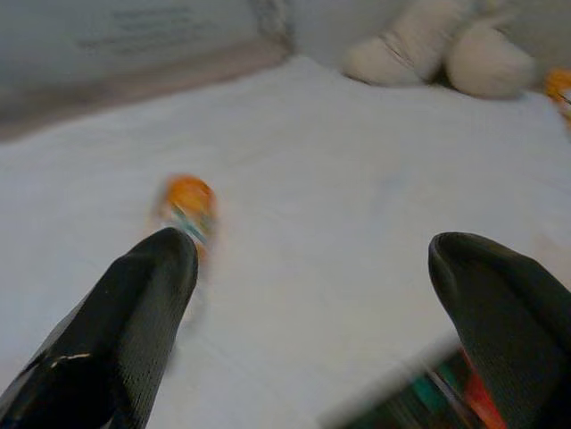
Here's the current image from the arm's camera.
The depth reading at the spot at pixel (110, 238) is 0.368 meters.
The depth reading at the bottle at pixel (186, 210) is 0.340 meters.
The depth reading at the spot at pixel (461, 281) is 0.087 meters.
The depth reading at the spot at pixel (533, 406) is 0.065 meters.
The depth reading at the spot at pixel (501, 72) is 0.827 meters.
